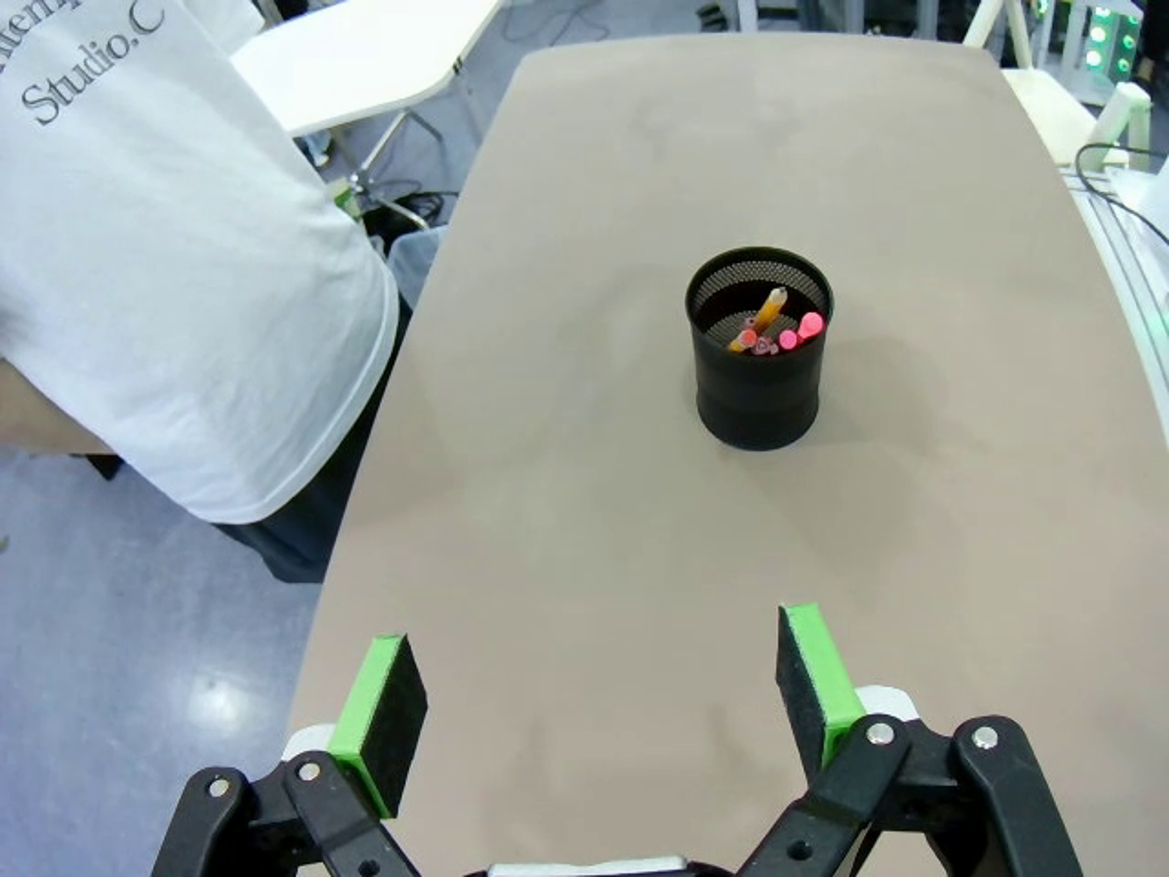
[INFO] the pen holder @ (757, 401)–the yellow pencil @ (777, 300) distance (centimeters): 6
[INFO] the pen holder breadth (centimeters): 7
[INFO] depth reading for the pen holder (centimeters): 37
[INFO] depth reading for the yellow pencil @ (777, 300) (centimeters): 37
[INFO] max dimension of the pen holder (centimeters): 12
